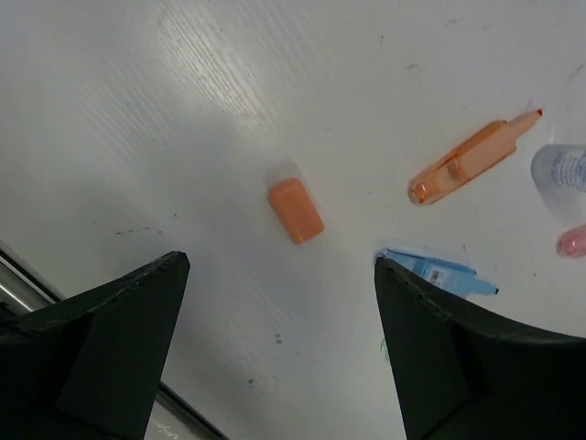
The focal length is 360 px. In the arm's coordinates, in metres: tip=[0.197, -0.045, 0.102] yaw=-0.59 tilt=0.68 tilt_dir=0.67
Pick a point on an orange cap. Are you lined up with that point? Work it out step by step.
Orange cap: at (289, 201)
Where the gripper would land if lowered straight down: (250, 214)
Gap right in the picture ≈ 0.022 m
Gap up in the picture ≈ 0.011 m
Picture right, in the arm's axes = (cos(yaw), sin(yaw)) = (cos(-0.59), sin(-0.59)) = (0.831, -0.556)
Picture up, in the arm's axes = (-sin(yaw), cos(yaw)) = (0.556, 0.831)
Move = gap right × picture right + gap up × picture up = 0.022 × (0.831, -0.556) + 0.011 × (0.556, 0.831) = (0.024, -0.003) m
New position = tip + move = (0.197, -0.045) + (0.024, -0.003) = (0.221, -0.048) m
Length of the move = √(0.024² + (-0.003)²) = 0.024 m
Lined up (within 0.02 m)? 0.024 ≥ 0.02, so no
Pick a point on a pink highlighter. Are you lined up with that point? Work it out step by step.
Pink highlighter: at (570, 247)
Where the gripper would land if lowered straight down: (250, 214)
Gap right in the picture ≈ 0.261 m
Gap up in the picture ≈ -0.036 m
Picture right, in the arm's axes = (cos(yaw), sin(yaw)) = (cos(-0.59), sin(-0.59)) = (0.831, -0.556)
Picture up, in the arm's axes = (-sin(yaw), cos(yaw)) = (0.556, 0.831)
Move = gap right × picture right + gap up × picture up = 0.261 × (0.831, -0.556) + (-0.036) × (0.556, 0.831) = (0.197, -0.175) m
New position = tip + move = (0.197, -0.045) + (0.197, -0.175) = (0.394, -0.220) m
Length of the move = √(0.197² + (-0.175)²) = 0.264 m
Lined up (within 0.02 m)? 0.264 ≥ 0.02, so no
